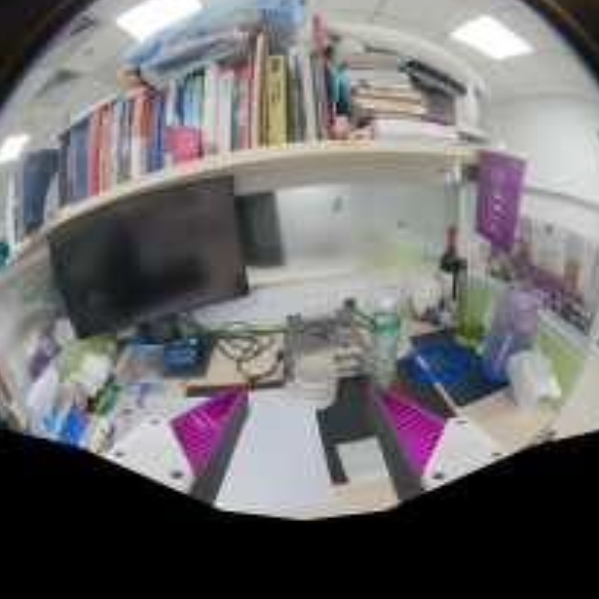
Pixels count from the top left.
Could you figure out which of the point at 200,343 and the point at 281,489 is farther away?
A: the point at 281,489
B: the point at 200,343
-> B: the point at 200,343
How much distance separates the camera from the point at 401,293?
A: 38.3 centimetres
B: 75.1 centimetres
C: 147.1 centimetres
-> B: 75.1 centimetres
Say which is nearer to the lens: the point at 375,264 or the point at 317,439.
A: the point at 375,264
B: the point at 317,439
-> B: the point at 317,439
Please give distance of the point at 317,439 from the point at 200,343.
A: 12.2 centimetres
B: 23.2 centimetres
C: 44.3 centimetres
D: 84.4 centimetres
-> C: 44.3 centimetres
